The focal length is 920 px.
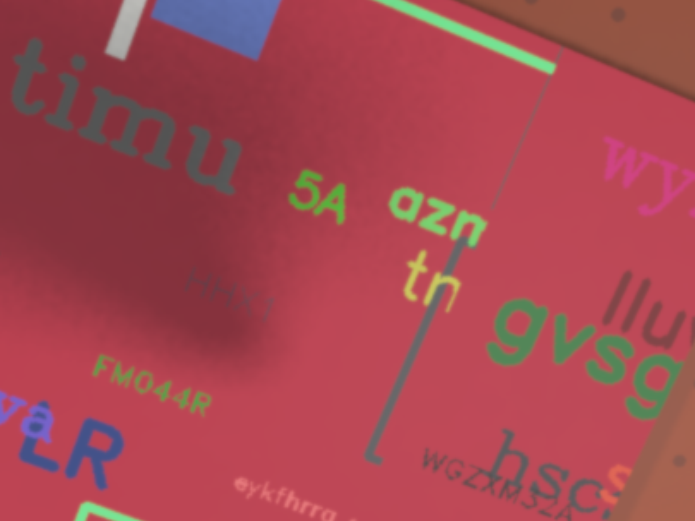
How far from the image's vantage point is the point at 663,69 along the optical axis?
15.1 cm

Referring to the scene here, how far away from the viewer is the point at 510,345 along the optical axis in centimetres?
14.9

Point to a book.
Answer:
(208, 307)

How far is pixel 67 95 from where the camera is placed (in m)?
0.139

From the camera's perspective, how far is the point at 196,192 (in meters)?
0.142

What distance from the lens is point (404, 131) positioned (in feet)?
0.465
